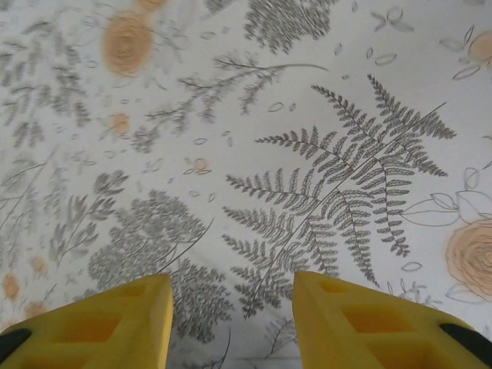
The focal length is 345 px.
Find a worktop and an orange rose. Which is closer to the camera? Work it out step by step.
Worktop: pixel (235, 53), depth ≈ 19.8 cm
Orange rose: pixel (479, 257), depth ≈ 16.5 cm
Compare the depths: 16.5 < 19.8
Closer to the camera: orange rose
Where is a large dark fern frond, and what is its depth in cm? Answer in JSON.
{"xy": [340, 194], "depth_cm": 18.6}
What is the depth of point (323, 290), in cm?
7.8
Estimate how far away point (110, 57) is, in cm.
23.1
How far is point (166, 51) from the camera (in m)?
0.215
